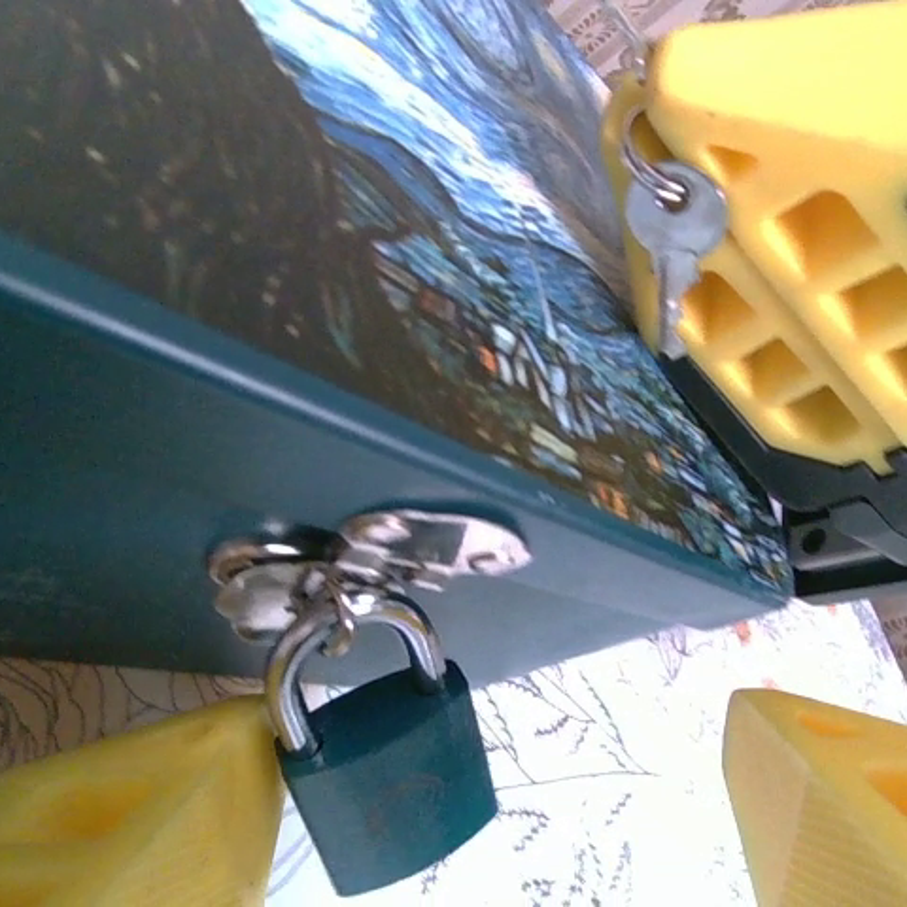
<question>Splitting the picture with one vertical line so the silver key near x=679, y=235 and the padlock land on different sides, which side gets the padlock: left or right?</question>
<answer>left</answer>
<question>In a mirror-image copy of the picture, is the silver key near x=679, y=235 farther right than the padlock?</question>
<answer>no</answer>
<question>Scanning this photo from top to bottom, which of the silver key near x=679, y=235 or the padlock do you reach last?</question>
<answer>the padlock</answer>
